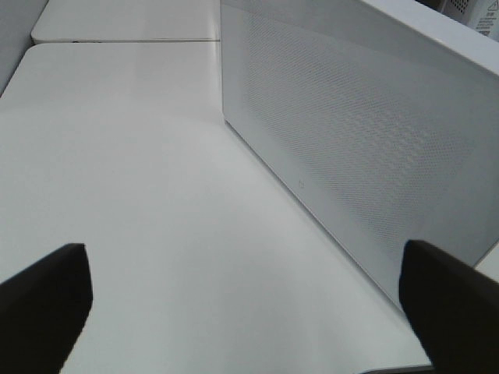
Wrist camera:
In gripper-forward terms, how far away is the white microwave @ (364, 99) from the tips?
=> 187 millimeters
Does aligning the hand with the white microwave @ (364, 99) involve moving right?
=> yes
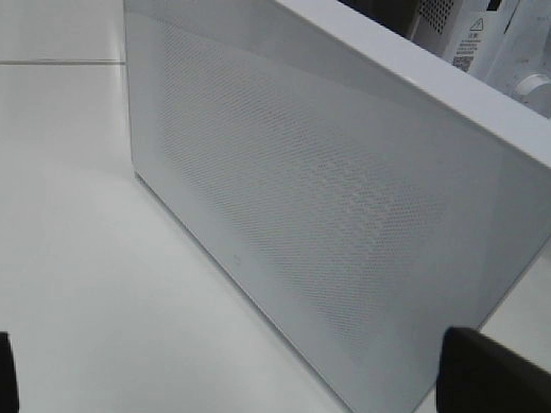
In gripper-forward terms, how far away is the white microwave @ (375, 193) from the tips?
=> 155 millimeters
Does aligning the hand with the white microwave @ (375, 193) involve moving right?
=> yes
